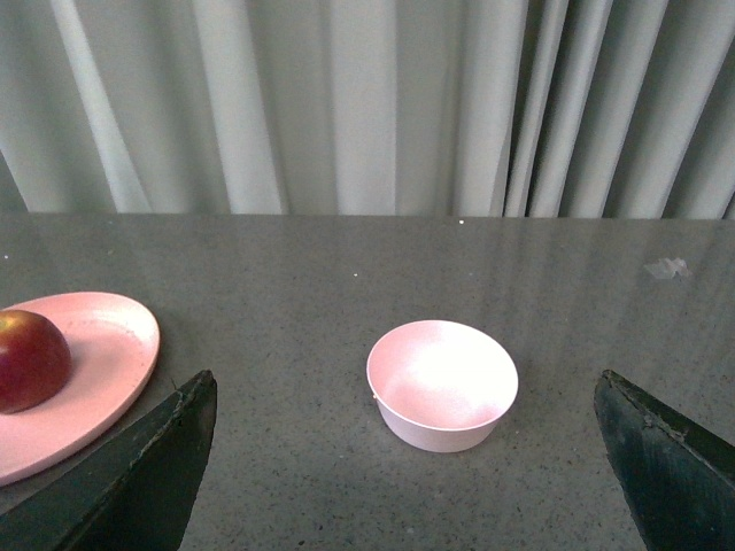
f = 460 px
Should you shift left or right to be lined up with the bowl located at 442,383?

right

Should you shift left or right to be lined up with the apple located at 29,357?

left

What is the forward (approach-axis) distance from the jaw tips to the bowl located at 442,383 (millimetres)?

about 246 millimetres

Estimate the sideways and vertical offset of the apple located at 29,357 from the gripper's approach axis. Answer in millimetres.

left 288 millimetres; down 172 millimetres

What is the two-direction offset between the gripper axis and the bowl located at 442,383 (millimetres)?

right 61 millimetres; down 227 millimetres

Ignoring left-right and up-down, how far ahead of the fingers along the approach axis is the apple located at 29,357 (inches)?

about 8.4 inches

